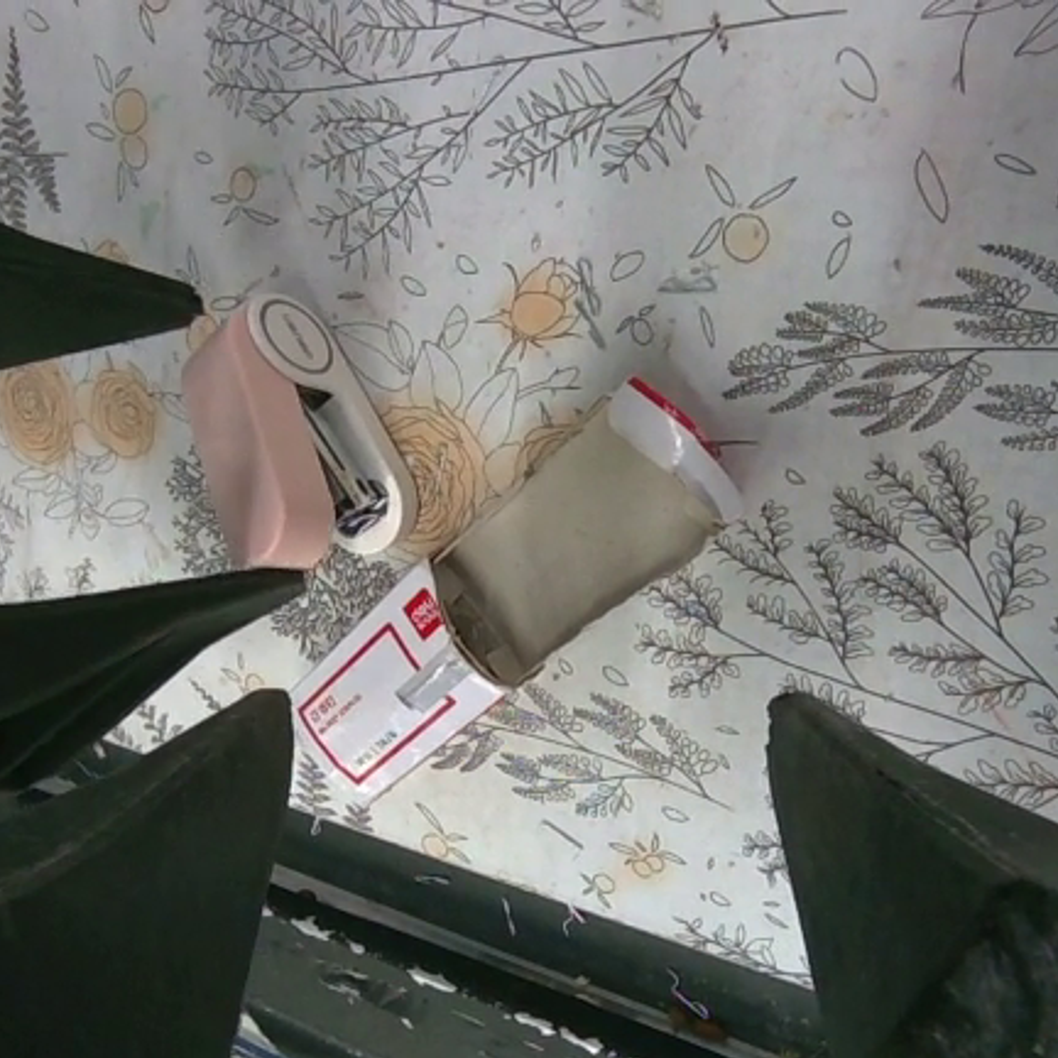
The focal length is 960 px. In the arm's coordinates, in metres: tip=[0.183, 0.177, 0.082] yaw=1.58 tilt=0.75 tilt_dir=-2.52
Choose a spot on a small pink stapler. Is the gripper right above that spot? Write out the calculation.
Small pink stapler: at (304, 466)
Where the gripper would land: (697, 597)
Error right in the picture ~ -0.082 m
Error up in the picture ~ 0.028 m
Picture right, in the arm's axes = (cos(yaw), sin(yaw)) = (cos(1.58), sin(1.58)) = (-0.009, 1.000)
Picture up, in the arm's axes = (-sin(yaw), cos(yaw)) = (-1.000, -0.009)
Move = error right * picture right + error up * picture up = -0.082 * (-0.009, 1.000) + 0.028 * (-1.000, -0.009) = (-0.027, -0.082) m
New position = tip + move = (0.183, 0.177) + (-0.027, -0.082) = (0.156, 0.095) m
Length of the move = sqrt((-0.027)**2 + (-0.082)**2) = 0.086 m
Lined up (within 0.02 m)? 0.086 >= 0.02, so no
